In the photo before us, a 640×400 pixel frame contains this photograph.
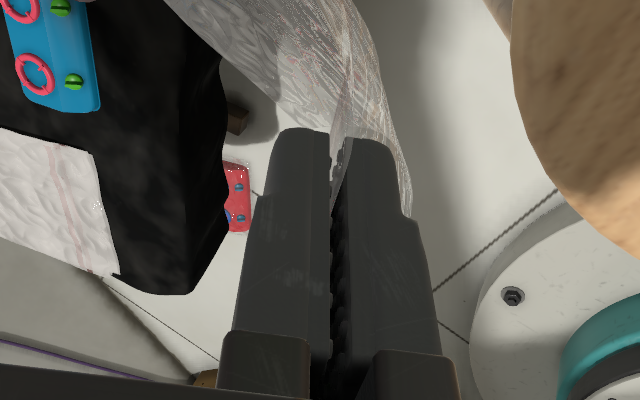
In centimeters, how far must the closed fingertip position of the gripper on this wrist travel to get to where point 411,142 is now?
52.3

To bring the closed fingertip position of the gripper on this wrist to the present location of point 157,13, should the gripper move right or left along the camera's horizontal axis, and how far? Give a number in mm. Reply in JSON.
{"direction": "left", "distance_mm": 97}

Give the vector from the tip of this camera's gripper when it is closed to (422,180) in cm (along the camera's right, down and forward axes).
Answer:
(11.4, -2.2, 53.3)

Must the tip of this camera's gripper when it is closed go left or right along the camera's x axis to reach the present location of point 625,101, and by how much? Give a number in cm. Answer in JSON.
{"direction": "right", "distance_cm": 12.3}

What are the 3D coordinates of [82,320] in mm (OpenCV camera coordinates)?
(-396, 201, 994)

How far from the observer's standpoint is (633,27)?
0.223 metres

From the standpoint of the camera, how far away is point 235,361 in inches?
2.93

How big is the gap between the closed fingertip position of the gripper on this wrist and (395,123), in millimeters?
516

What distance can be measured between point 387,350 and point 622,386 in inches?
21.89

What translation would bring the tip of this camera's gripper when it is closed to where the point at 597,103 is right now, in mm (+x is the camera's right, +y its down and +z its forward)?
(113, -40, 112)

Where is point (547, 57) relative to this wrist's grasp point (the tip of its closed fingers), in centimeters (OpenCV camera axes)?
(9.1, -5.7, 10.8)

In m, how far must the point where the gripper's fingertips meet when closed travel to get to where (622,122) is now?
0.171

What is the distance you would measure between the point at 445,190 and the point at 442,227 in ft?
0.175

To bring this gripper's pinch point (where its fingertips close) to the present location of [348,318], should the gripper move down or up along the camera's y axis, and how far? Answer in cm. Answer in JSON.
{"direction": "down", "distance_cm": 1.7}

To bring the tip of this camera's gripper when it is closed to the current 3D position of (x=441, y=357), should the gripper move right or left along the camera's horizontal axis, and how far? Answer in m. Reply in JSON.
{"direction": "right", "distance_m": 0.017}

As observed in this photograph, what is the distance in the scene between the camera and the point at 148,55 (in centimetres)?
37.8

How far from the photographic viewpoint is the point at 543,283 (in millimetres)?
628

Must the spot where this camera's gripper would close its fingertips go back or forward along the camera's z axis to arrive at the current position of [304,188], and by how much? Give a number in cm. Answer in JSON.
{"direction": "back", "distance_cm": 2.8}

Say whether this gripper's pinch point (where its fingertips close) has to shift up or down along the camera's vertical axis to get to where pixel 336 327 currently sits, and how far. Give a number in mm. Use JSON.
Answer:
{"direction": "down", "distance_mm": 20}
